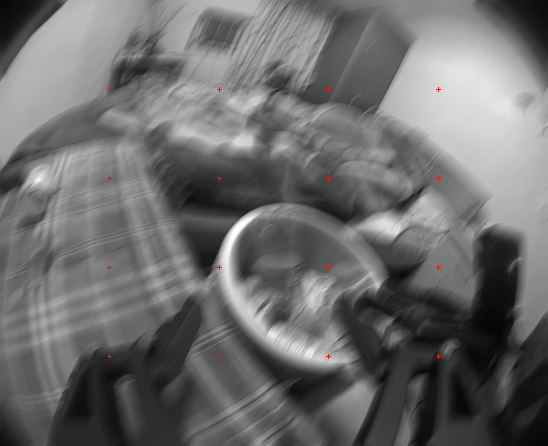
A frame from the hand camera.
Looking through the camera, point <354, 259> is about 0.331 m away.
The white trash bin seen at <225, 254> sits 0.222 m from the camera.
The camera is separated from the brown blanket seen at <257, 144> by 0.719 m.
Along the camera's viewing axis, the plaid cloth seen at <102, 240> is 0.176 m out.
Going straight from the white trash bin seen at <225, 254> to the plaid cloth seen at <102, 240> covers 0.144 m.
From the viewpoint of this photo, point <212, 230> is 0.483 m away.
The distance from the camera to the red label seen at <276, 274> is 0.257 m.
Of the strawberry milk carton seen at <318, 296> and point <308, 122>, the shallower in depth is the strawberry milk carton seen at <318, 296>.
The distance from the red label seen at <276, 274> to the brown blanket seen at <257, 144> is 0.610 m.
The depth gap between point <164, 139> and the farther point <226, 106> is 0.421 m.
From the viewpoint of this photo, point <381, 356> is 0.065 m away.
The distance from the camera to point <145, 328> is 0.143 m.
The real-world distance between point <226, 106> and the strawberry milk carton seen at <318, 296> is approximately 0.958 m.
